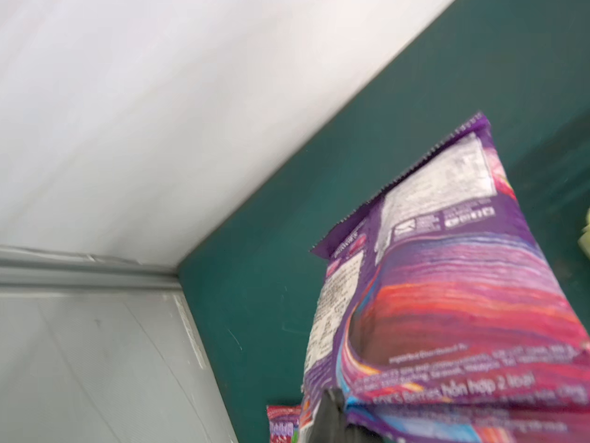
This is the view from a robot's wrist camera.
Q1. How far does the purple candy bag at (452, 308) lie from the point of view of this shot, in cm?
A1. It's about 7.5 centimetres away.

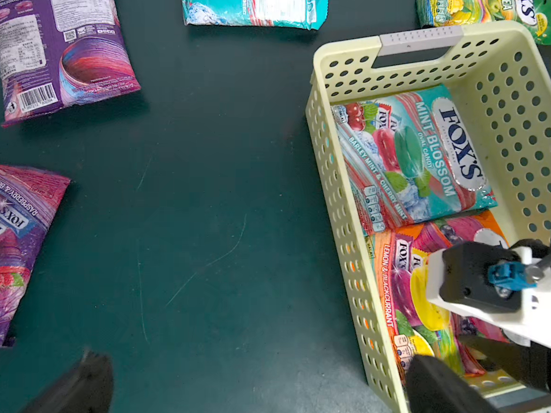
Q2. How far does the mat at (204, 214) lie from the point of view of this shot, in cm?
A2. It's about 31.2 centimetres away.

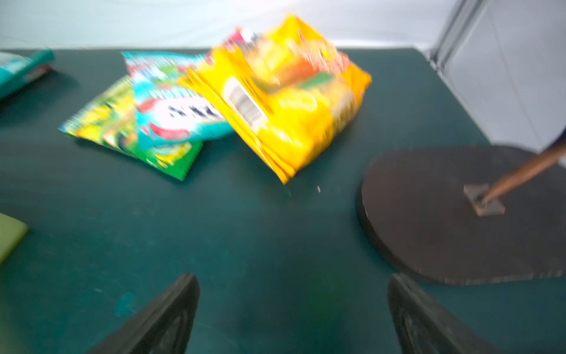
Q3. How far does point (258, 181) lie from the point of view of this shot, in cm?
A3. It's about 21.8 centimetres away.

